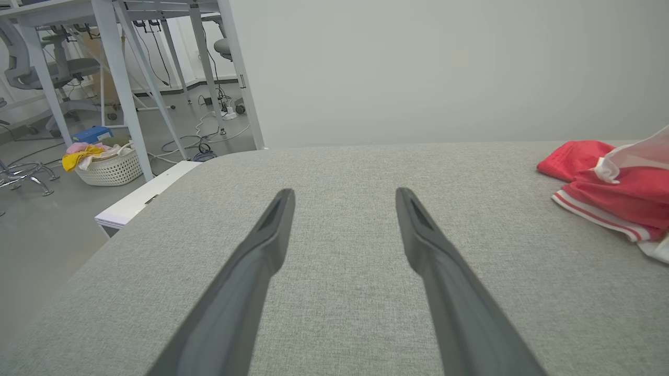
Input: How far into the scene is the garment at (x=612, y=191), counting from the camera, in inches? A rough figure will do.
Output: 9 in.
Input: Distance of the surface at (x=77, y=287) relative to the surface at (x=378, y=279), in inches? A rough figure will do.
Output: 12 in.
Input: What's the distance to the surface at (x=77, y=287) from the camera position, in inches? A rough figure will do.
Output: 10 in.
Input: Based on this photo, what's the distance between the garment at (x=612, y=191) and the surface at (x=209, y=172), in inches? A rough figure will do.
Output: 21 in.
